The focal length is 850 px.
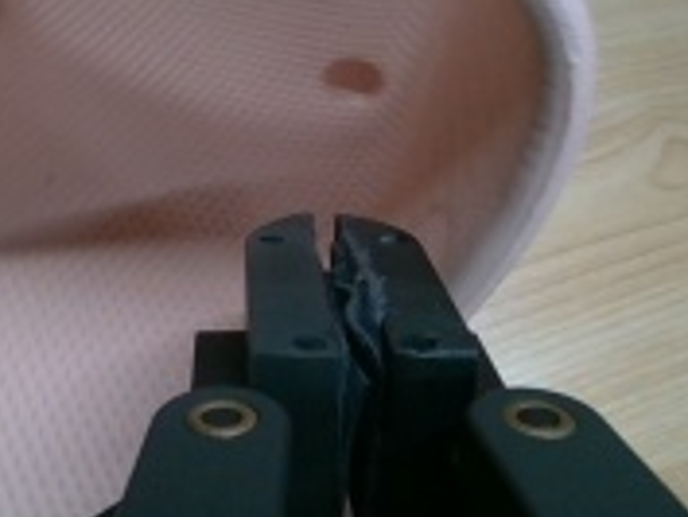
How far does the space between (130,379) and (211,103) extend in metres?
0.052

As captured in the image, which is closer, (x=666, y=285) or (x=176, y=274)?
(x=176, y=274)

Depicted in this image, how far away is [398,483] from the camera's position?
0.084 metres

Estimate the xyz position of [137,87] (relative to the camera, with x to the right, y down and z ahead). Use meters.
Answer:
(-0.036, -0.029, 0.143)

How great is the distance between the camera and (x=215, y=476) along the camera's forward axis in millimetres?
66

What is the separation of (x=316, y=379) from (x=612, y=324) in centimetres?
10.0

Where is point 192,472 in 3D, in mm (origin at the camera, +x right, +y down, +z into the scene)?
(-12, 17, 66)

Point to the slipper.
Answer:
(60, 118)

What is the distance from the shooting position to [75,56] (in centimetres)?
13.9

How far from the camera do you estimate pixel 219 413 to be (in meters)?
0.076

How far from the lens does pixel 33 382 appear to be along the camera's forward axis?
0.387 feet

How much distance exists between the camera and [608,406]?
15.8 cm

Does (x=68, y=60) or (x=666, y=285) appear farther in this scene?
(x=666, y=285)

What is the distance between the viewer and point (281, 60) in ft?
0.502

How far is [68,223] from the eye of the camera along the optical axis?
13.5 cm

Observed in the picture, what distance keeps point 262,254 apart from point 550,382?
0.075 metres

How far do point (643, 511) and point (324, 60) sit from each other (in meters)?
0.108

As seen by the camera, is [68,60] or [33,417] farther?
[68,60]
